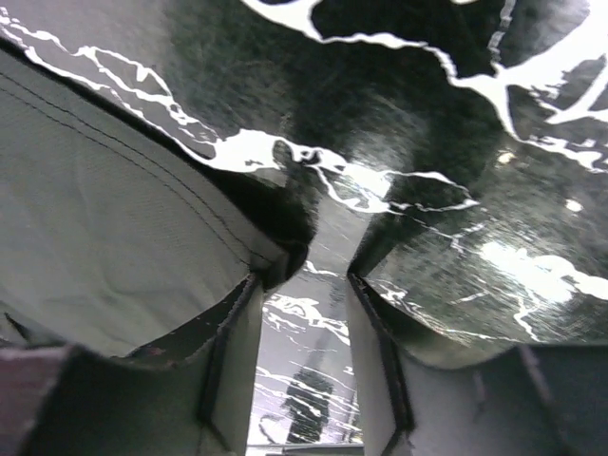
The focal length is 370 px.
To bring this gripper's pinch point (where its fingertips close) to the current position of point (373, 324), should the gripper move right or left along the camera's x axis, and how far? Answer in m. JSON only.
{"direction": "right", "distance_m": 0.018}

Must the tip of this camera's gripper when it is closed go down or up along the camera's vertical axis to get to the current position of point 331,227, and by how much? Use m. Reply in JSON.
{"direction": "up", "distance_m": 0.021}

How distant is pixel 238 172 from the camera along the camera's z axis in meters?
0.121

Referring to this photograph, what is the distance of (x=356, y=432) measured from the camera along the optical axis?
35.7 cm

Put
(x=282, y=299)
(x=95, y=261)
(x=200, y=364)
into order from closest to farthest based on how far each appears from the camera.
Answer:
(x=200, y=364) < (x=282, y=299) < (x=95, y=261)

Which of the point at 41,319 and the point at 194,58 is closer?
the point at 194,58

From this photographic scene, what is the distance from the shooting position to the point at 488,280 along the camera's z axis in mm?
125

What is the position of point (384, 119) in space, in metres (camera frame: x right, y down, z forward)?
(0.019, -0.028, 0.091)

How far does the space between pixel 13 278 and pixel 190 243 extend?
0.664 ft

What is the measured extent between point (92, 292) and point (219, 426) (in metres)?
0.213

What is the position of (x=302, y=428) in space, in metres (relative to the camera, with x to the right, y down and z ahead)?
(-0.006, 0.226, 0.425)

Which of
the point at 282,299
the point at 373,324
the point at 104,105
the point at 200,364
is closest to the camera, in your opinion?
the point at 200,364

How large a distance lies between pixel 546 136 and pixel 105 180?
0.146 m

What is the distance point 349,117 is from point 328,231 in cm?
4.7

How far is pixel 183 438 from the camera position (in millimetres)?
61

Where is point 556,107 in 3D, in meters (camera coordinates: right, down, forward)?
(0.051, -0.026, 0.076)

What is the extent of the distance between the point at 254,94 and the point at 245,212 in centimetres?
5.0

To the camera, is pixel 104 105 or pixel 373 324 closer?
pixel 373 324

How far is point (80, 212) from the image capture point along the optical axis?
0.170 meters

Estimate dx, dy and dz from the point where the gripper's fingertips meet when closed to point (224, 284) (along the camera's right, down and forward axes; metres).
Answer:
(-0.038, 0.006, 0.031)

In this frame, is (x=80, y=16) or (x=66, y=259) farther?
(x=66, y=259)

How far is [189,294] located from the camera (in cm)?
20.3

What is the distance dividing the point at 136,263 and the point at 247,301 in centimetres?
11.0

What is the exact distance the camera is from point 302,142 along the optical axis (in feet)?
0.340

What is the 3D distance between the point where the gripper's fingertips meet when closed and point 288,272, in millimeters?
8

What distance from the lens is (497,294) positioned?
12.9cm

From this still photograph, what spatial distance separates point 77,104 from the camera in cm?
11.7
